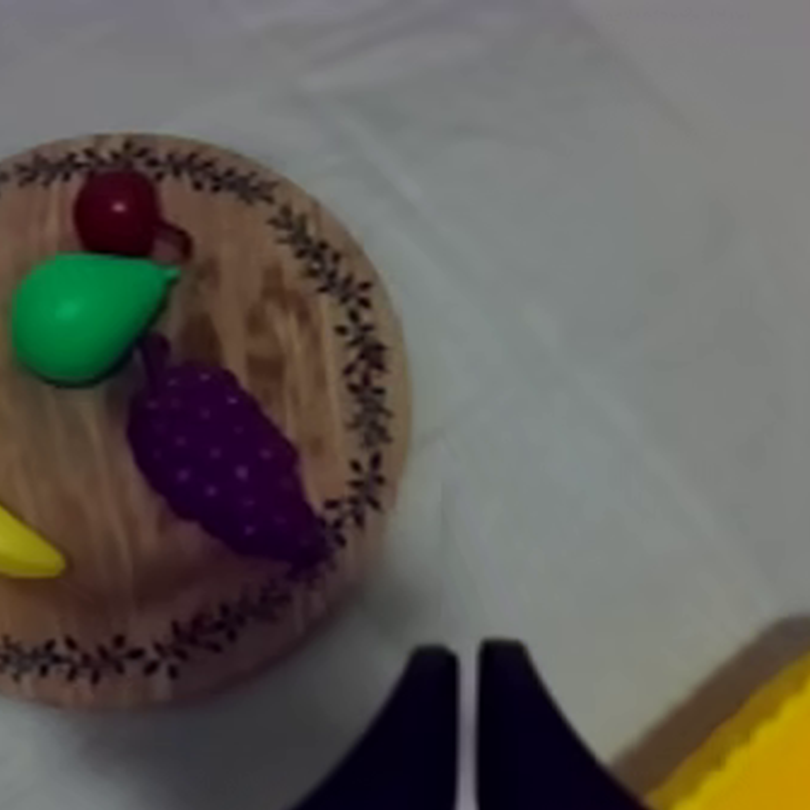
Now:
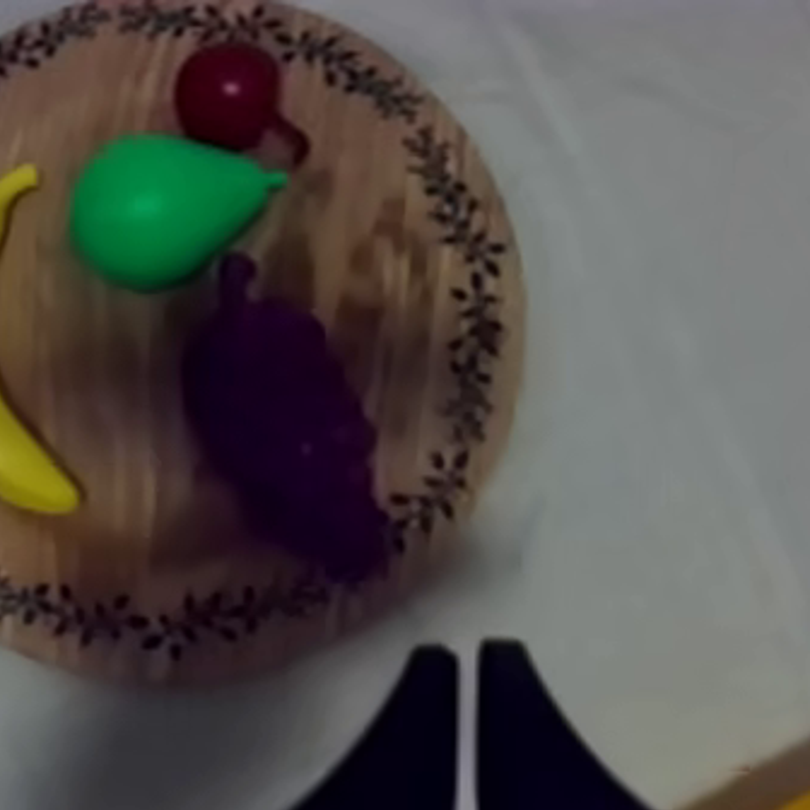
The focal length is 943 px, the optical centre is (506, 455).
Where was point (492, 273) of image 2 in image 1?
[365, 306]
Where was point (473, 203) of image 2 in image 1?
[336, 255]
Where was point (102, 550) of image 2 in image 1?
[94, 601]
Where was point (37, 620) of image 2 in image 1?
[51, 672]
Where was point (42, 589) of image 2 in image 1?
[49, 644]
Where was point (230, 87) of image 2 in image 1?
[118, 207]
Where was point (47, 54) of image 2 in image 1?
out of view
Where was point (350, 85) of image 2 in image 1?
[215, 186]
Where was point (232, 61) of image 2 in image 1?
[116, 186]
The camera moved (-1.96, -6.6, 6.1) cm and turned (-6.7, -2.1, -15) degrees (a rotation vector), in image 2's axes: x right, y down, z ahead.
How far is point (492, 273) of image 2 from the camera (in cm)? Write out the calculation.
In image 1: (365, 306)
Lens distortion: small
With the camera's turn undone = (365, 306) rotated by (6.7, 2.1, 15) degrees = (455, 164)
Parallax in y = 164 − 273 = -109 px
Pixels from centre = 164 − 455 = -291 px
Depth = (focal length × move down − pixels from centre × move ahead) ÷ parallax = (943 × (-6.6) − (-291) × 6.1) ÷ (-109) = (-6223.8 − (-1775.1)) ÷ (-109) = -4448.7 ÷ (-109) = 40.8 cm
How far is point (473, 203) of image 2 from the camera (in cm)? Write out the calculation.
In image 1: (336, 255)
Lens distortion: small
With the camera's turn undone = (336, 255) rotated by (6.7, 2.1, 15) degrees = (440, 104)
Parallax in y = 104 − 203 = -99 px
Pixels from centre = 104 − 455 = -351 px
Depth = (focal length × move down − pixels from centre × move ahead) ÷ parallax = (943 × (-6.6) − (-351) × 6.1) ÷ (-99) = (-6223.8 − (-2141.1)) ÷ (-99) = -4082.7 ÷ (-99) = 41.2 cm
